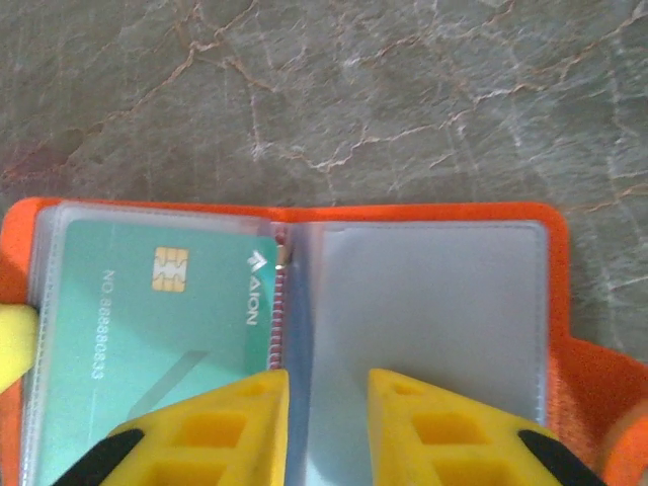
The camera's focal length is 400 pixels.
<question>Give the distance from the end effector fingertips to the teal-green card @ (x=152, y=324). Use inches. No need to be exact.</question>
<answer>2</answer>
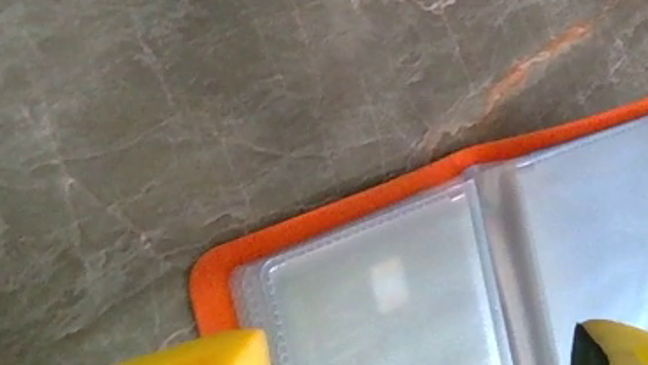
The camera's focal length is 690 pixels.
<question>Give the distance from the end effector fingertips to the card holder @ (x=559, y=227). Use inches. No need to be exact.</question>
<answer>4</answer>
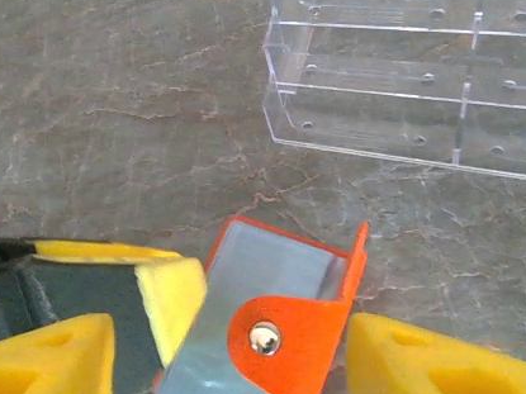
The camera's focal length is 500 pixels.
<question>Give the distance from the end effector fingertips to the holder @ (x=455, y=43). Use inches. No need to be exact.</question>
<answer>8</answer>
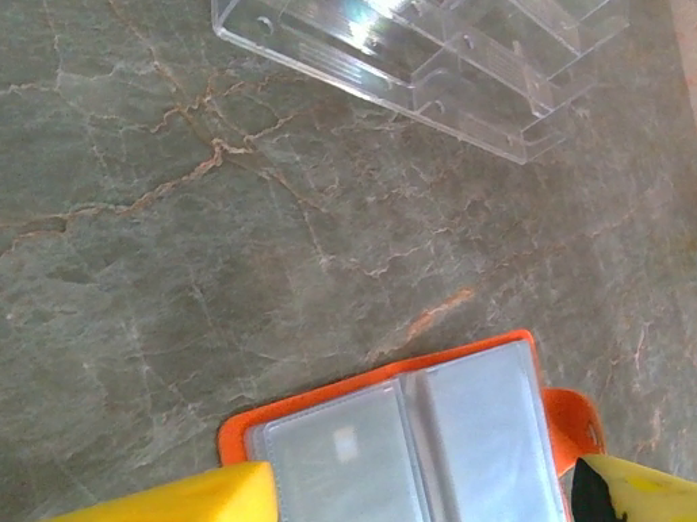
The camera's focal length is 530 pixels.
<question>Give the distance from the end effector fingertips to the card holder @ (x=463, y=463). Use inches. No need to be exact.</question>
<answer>5</answer>
